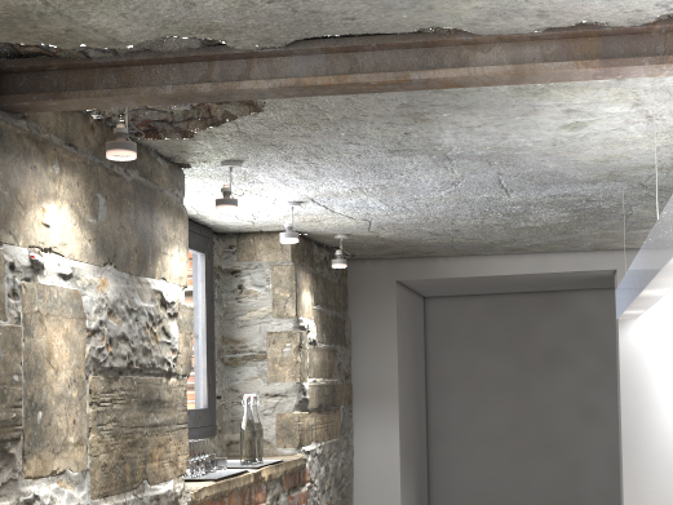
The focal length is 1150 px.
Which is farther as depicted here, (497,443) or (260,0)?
(497,443)

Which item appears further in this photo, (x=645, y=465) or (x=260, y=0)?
(x=645, y=465)

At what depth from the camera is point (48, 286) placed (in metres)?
2.87

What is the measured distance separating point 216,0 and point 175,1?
3.2 inches

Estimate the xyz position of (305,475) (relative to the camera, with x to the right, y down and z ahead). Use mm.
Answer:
(-149, 1068, 5429)

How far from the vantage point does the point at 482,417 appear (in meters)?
7.95

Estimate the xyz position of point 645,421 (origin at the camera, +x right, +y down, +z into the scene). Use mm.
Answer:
(1768, 966, 6421)

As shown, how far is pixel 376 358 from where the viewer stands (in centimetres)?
677

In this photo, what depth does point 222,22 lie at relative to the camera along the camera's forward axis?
94.6 inches

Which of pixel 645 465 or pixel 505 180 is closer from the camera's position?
pixel 505 180

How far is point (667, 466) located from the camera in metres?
6.37

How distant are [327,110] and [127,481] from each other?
1.20 metres

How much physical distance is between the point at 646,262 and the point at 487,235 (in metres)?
3.12

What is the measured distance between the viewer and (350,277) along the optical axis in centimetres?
685

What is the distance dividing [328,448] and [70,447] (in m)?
3.23

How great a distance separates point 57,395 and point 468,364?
5397 mm

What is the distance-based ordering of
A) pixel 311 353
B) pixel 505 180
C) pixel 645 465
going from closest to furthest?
pixel 505 180, pixel 311 353, pixel 645 465

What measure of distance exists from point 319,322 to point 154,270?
8.01 ft

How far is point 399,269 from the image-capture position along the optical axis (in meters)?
6.80

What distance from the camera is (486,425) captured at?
7941 millimetres

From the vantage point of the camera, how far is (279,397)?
5477 millimetres

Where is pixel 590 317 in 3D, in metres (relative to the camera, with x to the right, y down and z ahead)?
(1.77, 0.45, 7.88)

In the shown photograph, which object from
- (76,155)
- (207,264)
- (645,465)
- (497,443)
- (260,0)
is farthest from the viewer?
(497,443)
